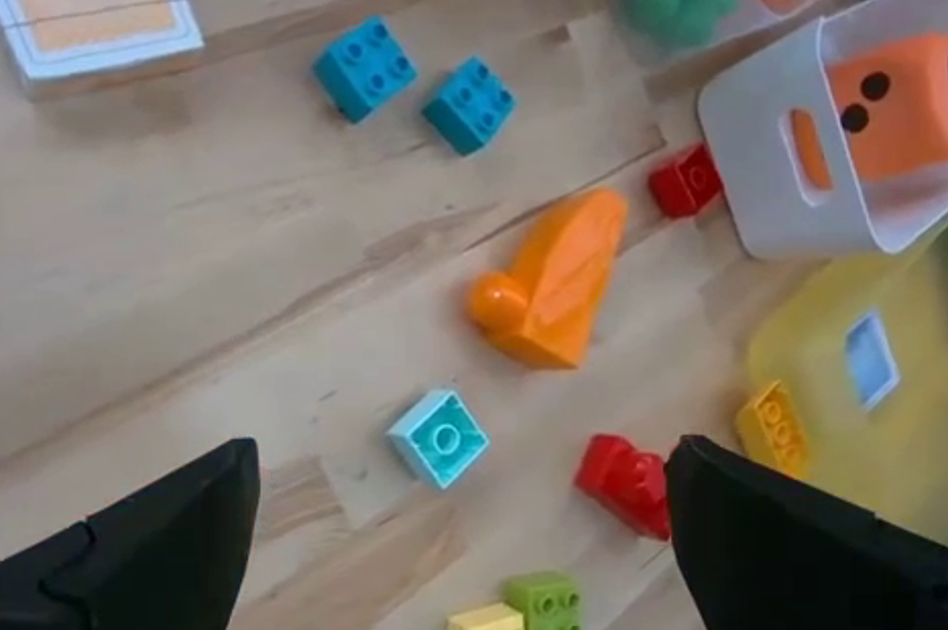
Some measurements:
how wide the light blue block at x=468, y=108 is?
A: 2.8 inches
B: 1.5 inches
B
How about the cyan block at x=438, y=435, does it exceed 0.8 inches across?
A: No
B: Yes
B
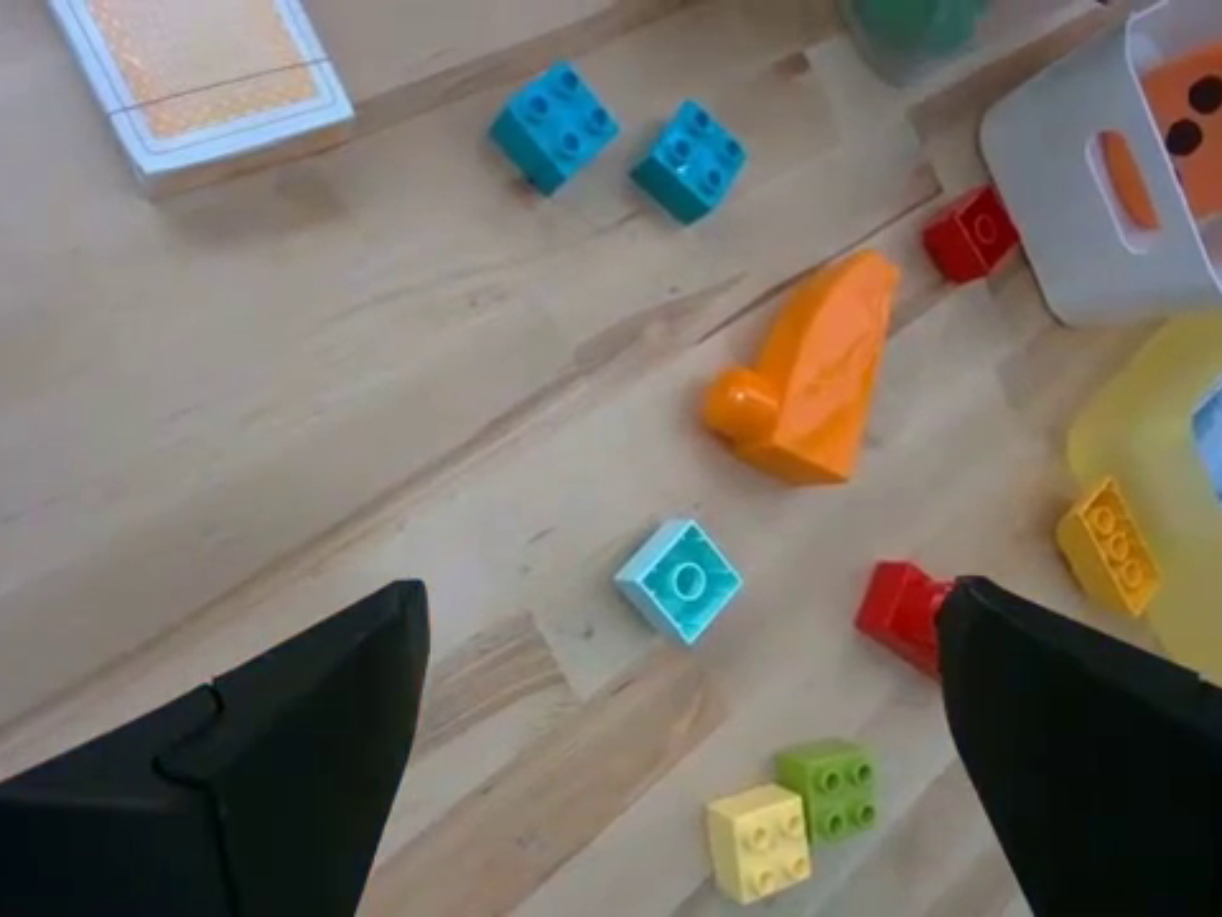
how wide the blue block at x=556, y=126 is?
A: 1.4 inches
B: 0.8 inches
C: 2.6 inches
A
How about the red block at x=968, y=238, does it exceed 2 inches across?
A: No
B: Yes
A
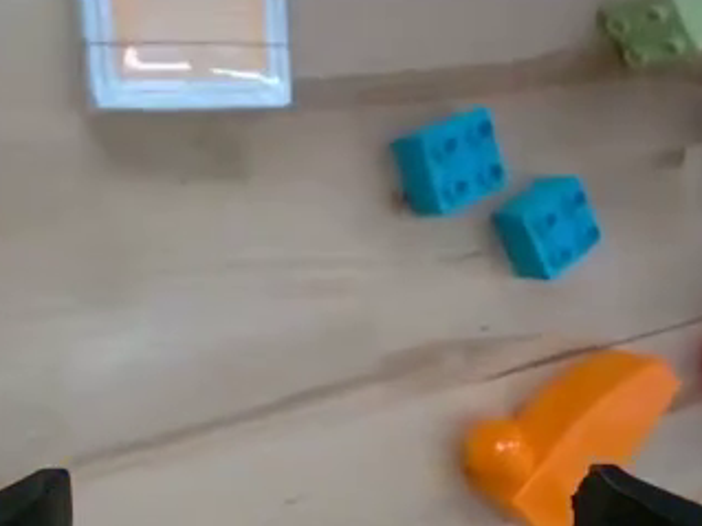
how wide the small teal block at x=452, y=166 is?
A: 2.3 inches
B: 1.0 inches
C: 1.5 inches
D: 0.7 inches
C
